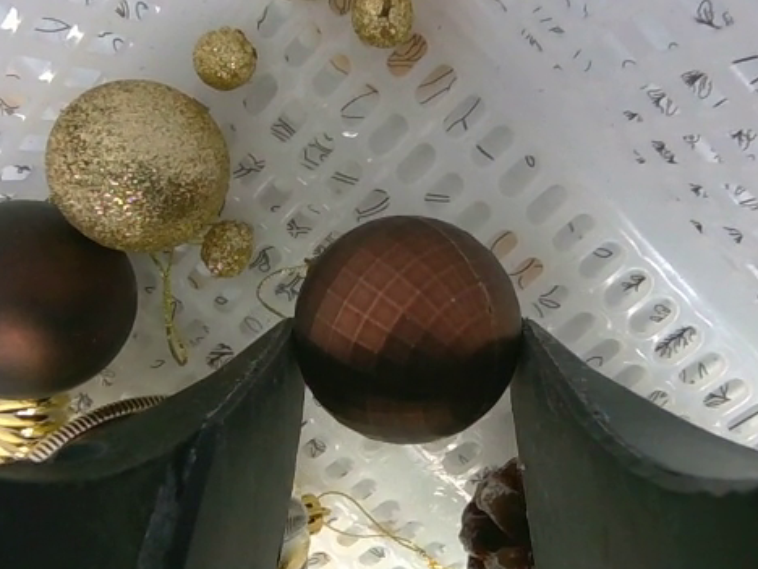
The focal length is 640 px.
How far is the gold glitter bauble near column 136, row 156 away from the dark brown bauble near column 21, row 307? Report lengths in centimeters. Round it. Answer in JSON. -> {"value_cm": 4}
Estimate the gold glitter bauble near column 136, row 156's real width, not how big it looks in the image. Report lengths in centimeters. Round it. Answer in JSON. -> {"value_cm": 4}
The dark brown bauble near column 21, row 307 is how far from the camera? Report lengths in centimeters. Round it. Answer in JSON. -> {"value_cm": 14}
